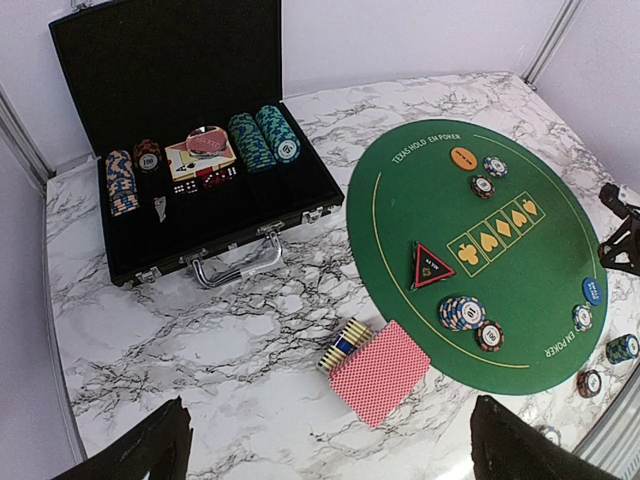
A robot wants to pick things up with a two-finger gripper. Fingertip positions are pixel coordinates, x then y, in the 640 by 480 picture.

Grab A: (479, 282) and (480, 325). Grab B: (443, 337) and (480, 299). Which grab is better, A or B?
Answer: B

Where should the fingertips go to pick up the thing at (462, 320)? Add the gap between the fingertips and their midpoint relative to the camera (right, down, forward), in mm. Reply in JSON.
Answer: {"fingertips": [[459, 293], [459, 339]], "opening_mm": 60, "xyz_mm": [164, 85, 386]}

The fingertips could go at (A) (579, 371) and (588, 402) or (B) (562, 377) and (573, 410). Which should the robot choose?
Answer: A

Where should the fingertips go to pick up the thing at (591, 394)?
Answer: [[585, 365], [590, 404]]

